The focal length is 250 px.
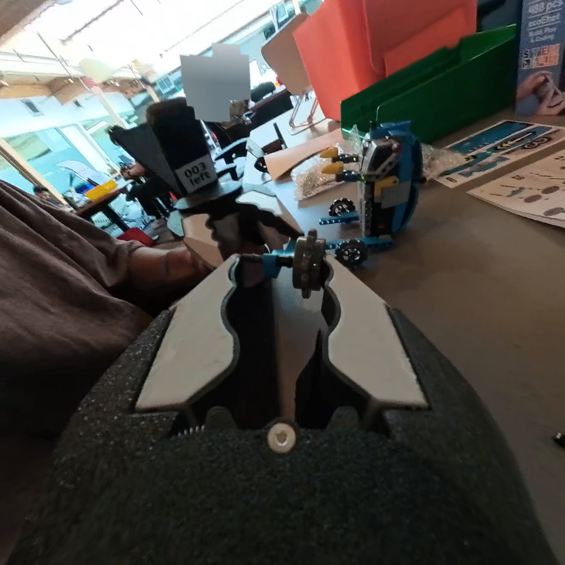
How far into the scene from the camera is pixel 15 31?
3.515 meters

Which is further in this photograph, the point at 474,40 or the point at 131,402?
the point at 474,40

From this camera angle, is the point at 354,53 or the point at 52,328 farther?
the point at 354,53

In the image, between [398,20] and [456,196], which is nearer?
[456,196]

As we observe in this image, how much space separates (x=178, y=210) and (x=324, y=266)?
0.191 metres

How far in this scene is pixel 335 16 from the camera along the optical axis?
53.6 cm

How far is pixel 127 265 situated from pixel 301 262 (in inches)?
15.59

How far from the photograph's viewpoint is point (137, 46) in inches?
185.56

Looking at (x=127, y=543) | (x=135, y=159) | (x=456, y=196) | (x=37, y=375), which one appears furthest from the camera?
(x=135, y=159)

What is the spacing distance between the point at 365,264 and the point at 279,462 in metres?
0.283

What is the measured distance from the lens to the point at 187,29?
14.996 ft

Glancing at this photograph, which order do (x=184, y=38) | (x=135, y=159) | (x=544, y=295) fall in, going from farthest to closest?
1. (x=184, y=38)
2. (x=135, y=159)
3. (x=544, y=295)

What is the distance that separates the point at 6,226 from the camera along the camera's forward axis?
0.286 meters

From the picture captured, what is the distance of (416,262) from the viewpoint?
0.274 metres

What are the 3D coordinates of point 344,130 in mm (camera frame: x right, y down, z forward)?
(149, -363, 582)

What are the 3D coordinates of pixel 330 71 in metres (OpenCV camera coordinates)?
(0.135, -0.586, 0.678)

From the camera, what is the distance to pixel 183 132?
231 millimetres

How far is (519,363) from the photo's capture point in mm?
171

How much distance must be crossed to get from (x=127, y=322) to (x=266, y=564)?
366 millimetres

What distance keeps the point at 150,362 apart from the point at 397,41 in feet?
2.491

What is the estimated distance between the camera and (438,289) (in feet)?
0.783

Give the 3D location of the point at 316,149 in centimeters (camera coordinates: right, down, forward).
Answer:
(9.5, -36.3, 67.0)

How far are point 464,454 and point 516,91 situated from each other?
58.5 cm
